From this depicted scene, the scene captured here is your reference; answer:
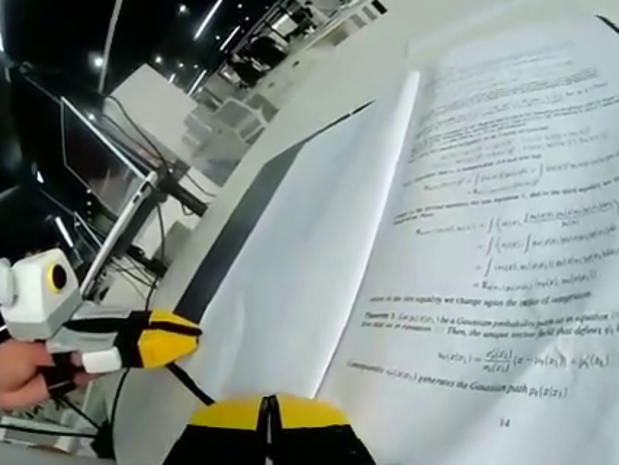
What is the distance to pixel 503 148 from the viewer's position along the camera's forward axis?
0.12m

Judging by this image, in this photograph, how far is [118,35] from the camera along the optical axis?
2901mm

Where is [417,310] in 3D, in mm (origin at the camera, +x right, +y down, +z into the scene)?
(40, 27, 105)

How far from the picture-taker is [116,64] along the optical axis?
340.7cm

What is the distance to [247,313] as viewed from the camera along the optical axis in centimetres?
19.9

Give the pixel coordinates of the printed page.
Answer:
(526,273)

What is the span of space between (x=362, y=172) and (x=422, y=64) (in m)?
0.18

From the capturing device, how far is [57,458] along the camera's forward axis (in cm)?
16.1

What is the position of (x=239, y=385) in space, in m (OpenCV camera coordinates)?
(-0.037, 0.083, 0.149)

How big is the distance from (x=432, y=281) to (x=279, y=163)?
0.33 meters

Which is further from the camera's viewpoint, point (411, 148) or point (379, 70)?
point (379, 70)

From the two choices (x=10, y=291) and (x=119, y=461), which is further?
(x=119, y=461)

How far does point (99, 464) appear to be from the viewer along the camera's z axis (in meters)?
0.19

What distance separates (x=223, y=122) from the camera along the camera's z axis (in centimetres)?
328.5

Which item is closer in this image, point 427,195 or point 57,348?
point 427,195

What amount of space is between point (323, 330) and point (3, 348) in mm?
284

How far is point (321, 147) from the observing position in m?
0.32

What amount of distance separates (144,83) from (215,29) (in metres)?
1.59
